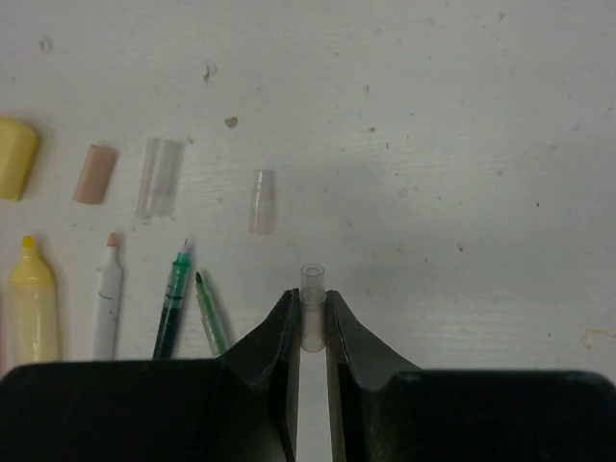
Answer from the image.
[request] How far back from the lens is point (x=504, y=203)? (Unit: cm) Digits only.
[reply] 19
[request] How distant is point (x=26, y=134) from point (x=184, y=297)? (Unit: cm) Digits only.
[reply] 12
[request] Find the depth of point (x=557, y=148). (Unit: cm) Digits only.
[reply] 18
[request] Camera distance of point (x=419, y=273)? (Unit: cm) Digits only.
[reply] 19
[request] How far is point (x=557, y=148) away from point (x=73, y=288)? (Unit: cm) Digits only.
[reply] 27
[request] Is point (x=184, y=297) less than 40cm from the camera? Write 1 for yes and 0 for no.
[reply] 1
[request] Estimate depth: point (x=26, y=134). (Unit: cm) Digits only.
[reply] 19
